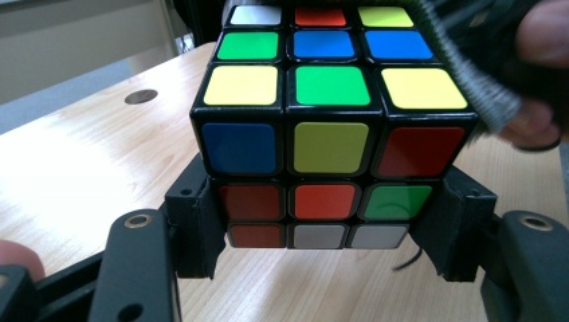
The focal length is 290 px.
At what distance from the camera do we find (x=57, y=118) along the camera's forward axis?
16.00 inches

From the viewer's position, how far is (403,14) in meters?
0.097

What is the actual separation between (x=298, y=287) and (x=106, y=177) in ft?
0.755

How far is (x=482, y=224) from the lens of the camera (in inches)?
2.91

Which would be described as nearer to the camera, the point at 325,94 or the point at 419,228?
the point at 325,94

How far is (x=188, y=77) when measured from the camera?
494 mm

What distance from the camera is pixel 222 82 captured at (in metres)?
0.071

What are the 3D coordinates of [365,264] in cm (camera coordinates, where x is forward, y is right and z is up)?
(20.7, 5.8, -7.4)

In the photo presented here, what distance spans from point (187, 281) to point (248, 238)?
13.5 cm

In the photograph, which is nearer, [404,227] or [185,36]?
[404,227]

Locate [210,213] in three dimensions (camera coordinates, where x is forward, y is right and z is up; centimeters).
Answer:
(8.1, -2.1, -1.5)

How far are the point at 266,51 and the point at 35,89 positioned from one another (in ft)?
5.442

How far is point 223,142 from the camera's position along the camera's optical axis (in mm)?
71

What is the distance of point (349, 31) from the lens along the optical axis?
0.087 m

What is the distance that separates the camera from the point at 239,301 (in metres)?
0.193

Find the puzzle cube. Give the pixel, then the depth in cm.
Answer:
(332,126), 6.7 cm

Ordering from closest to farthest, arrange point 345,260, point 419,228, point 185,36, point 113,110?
point 419,228
point 345,260
point 113,110
point 185,36
